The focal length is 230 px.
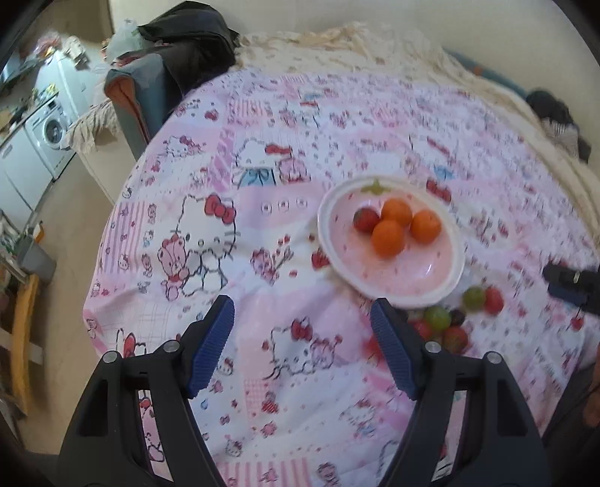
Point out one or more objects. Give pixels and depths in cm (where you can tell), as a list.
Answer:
- cream blanket [338, 41]
- pink patterned bedspread [263, 180]: 29.8 cm
- washing machine [49, 127]
- white-rimmed pink plate [413, 277]: 25.3 cm
- strawberry [366, 220]: 26.8 cm

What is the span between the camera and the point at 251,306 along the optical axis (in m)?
0.208

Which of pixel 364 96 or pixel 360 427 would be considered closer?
pixel 360 427

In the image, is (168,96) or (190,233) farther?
(168,96)

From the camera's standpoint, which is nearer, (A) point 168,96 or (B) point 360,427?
(B) point 360,427

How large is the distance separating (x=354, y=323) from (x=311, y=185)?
18.4cm

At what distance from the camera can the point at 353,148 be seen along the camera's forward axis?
375 mm

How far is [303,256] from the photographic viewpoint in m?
0.255

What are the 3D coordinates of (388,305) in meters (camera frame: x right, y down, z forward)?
(0.043, 0.032, 0.104)

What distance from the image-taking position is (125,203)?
0.249 metres

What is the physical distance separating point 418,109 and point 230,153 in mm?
497

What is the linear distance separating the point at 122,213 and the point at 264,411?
0.964 ft

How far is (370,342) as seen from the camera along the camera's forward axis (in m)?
0.204

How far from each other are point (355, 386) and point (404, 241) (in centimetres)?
16.6

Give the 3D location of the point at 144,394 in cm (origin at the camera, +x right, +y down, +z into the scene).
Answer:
(-14.3, 14.1, 13.8)

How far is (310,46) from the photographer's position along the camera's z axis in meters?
0.958

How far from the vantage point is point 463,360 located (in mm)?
62

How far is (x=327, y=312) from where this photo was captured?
0.217 meters
